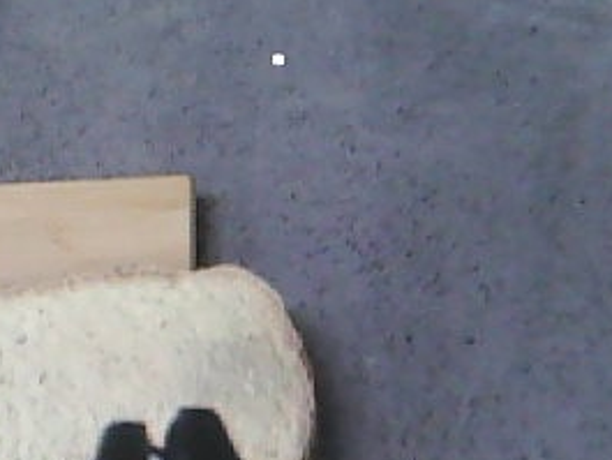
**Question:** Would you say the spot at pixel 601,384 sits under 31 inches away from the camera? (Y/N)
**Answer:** Y

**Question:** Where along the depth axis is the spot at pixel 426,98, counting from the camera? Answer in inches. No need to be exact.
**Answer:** About 20 inches

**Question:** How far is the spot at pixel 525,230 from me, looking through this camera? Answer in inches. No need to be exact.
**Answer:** About 18 inches

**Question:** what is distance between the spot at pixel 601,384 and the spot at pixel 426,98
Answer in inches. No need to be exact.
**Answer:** About 6 inches

